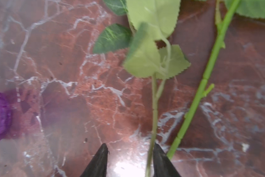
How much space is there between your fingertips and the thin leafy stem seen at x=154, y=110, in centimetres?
4.2 centimetres
